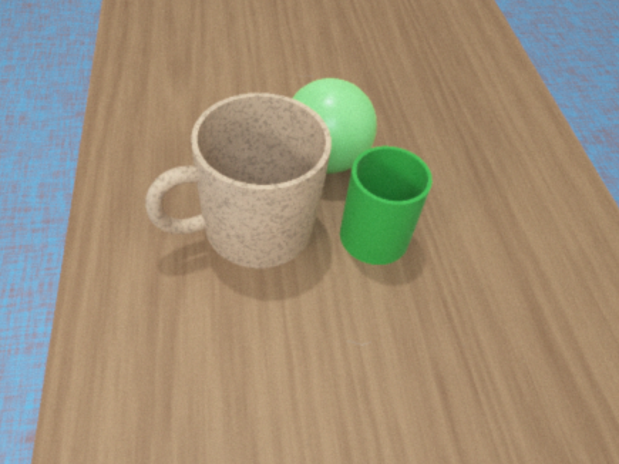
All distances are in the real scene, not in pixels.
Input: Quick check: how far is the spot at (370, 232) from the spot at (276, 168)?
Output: approx. 3.4 inches
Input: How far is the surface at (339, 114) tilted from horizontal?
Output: approx. 35 deg
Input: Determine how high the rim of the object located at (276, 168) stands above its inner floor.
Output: approx. 3.0 inches
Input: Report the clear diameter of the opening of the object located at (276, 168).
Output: approx. 2.9 inches
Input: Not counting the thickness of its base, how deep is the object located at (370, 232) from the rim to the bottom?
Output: approx. 2.1 inches
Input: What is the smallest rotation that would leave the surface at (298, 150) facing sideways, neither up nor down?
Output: approx. 2 deg
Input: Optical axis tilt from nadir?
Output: approx. 39 deg
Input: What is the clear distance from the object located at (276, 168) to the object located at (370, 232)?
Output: approx. 0.6 inches
